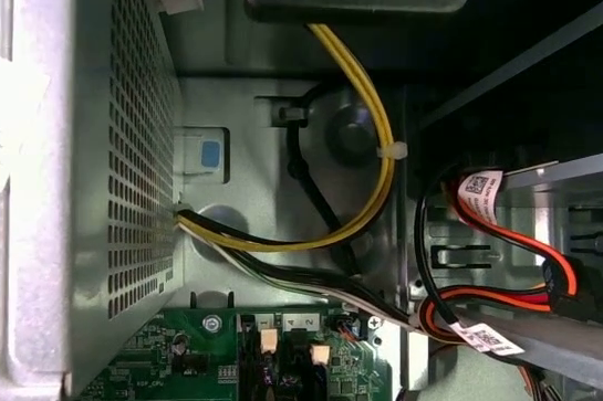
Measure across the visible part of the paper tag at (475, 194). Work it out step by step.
True span ≈ 1.2 cm
Endpoints: (458, 192), (495, 197)
Span in the image = sqrt((495 - 458)^2 + (197 - 192)^2) = 37 px
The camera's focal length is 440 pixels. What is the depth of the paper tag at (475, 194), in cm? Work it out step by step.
Depth = focal length * true span / span in the image = 440 * 1.2 / 37 = 14.3 cm
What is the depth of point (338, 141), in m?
0.211
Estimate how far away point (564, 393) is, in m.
0.158
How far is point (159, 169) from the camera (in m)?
0.131
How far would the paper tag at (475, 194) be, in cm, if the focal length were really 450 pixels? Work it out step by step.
Depth = focal length * true span / span in the image = 450 * 1.2 / 37 = 14.6 cm
